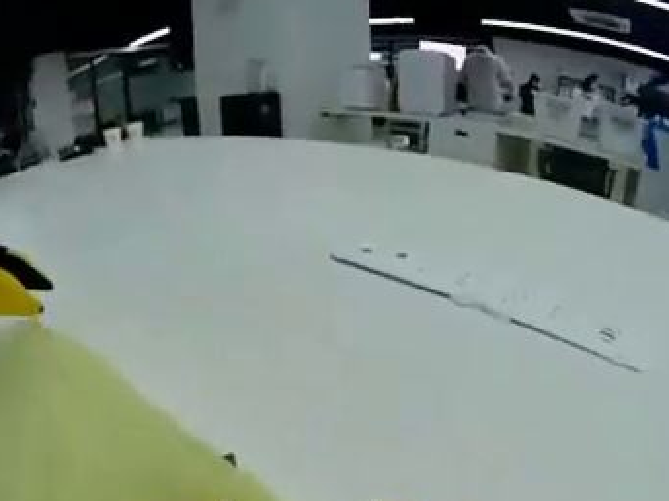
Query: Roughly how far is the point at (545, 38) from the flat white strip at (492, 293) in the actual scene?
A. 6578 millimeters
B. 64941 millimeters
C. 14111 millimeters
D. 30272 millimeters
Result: A
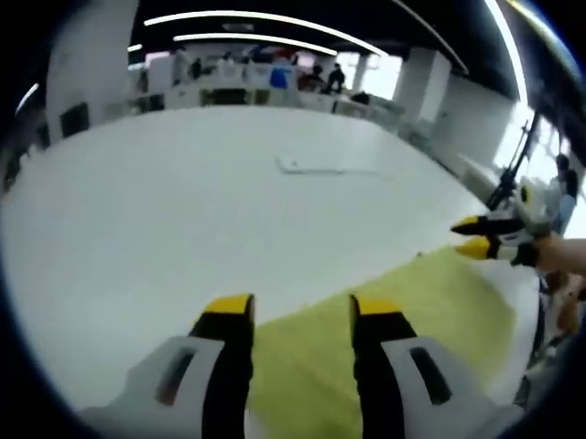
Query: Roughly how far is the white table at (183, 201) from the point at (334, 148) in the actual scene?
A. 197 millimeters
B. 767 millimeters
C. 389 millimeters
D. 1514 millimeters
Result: C
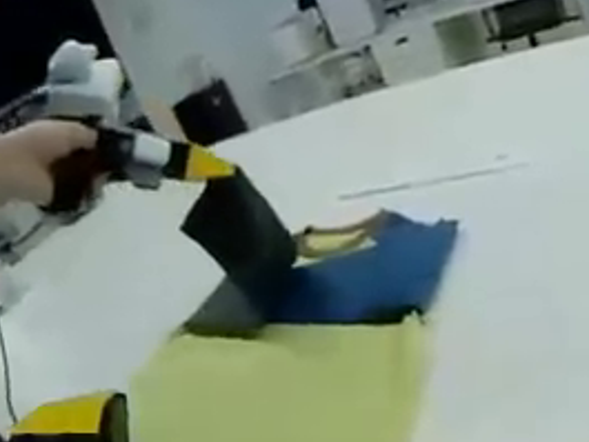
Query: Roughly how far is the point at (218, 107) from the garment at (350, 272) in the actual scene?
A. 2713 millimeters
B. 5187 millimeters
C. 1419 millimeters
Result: A
